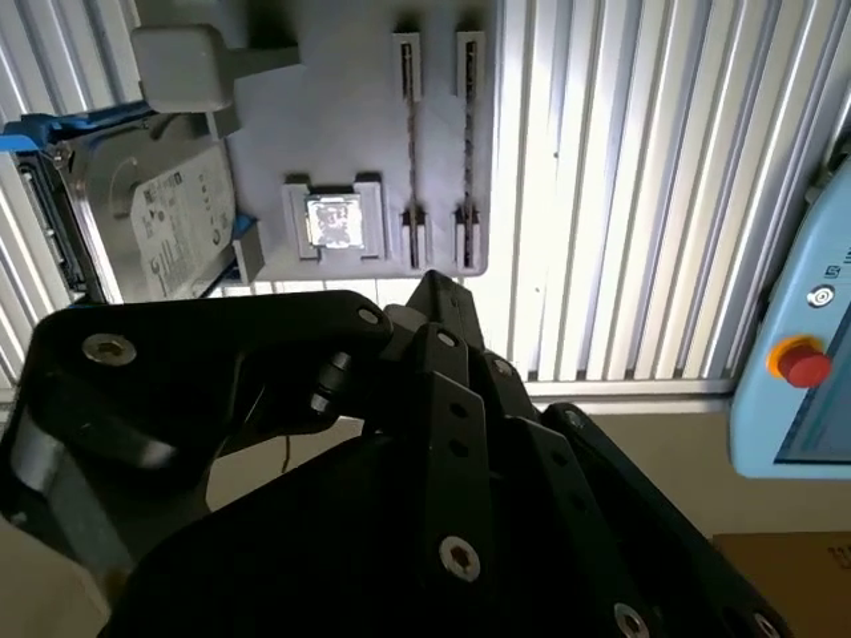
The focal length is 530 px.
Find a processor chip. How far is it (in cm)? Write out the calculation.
Position in the image: (335, 215)
Opposite edges: (307, 223), (361, 221)
Apparent size = √((361 − 307)² + (223 − 221)²) = 54 px
True size ≈ 3.6 cm
Distance = focal length × true size ÷ apparent size = 530 × 3.6 ÷ 54 = 35.3 cm
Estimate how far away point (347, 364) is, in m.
0.10
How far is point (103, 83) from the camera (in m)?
0.33
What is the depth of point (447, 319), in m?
0.14
